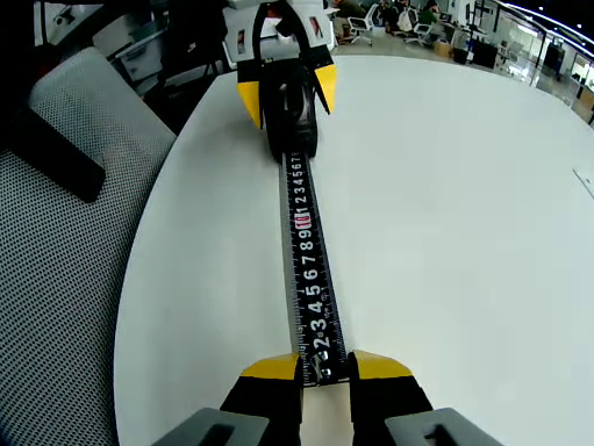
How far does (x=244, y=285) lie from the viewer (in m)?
0.155

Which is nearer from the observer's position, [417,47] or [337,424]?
[337,424]

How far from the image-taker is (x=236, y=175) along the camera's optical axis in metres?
0.227

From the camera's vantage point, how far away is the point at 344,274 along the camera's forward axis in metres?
0.150

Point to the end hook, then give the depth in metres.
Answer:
[317, 362], 0.105 metres

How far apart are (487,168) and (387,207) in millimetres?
138

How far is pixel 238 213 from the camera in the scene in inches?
7.71

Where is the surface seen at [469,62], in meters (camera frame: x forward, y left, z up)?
(2.726, -2.779, 2.815)

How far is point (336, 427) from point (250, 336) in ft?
0.239

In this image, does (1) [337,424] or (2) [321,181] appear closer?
(1) [337,424]

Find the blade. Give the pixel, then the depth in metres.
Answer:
(307, 267), 0.145 metres

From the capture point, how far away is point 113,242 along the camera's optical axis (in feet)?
0.644

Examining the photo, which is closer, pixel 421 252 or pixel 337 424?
pixel 337 424

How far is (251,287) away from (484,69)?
4.821m

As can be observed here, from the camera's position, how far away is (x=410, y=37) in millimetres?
3216

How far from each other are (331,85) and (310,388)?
24.1cm

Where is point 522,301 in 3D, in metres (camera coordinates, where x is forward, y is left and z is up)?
(0.113, -0.159, -0.053)

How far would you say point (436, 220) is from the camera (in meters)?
0.167

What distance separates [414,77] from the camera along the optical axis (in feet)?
1.213
